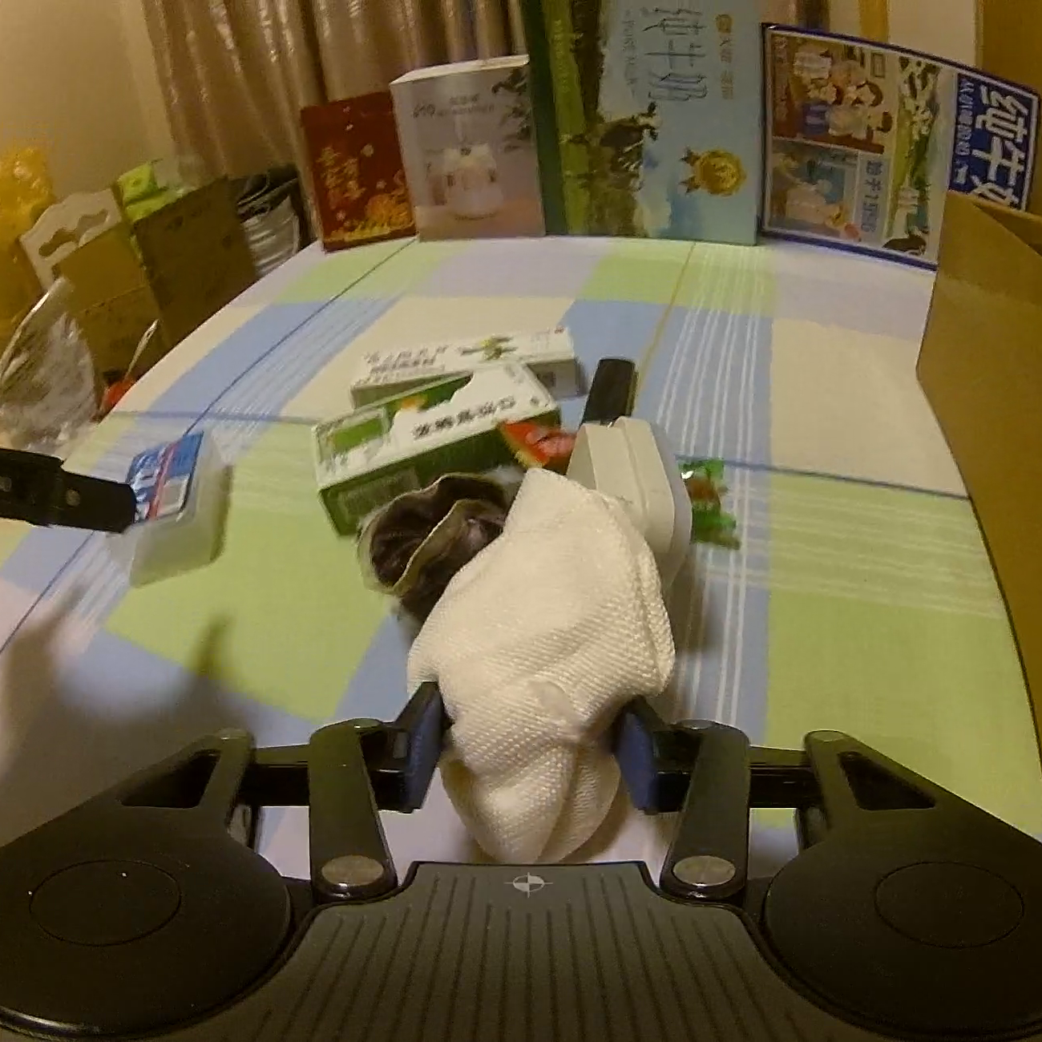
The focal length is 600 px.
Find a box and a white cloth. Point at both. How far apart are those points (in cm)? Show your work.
Box: pixel (393, 446), depth: about 26.3 cm
White cloth: pixel (549, 631), depth: about 12.7 cm
Gap across the image: about 9.1 cm
Depth gap = 26.3 - 12.7 = 13.6 cm
Total distance = sqrt(gap across the image^2 + depth gap^2) = sqrt(9.1^2 + 13.6^2) = 16.4 cm
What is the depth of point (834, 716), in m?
0.18
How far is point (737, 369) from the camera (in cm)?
33.4
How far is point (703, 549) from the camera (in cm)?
24.2
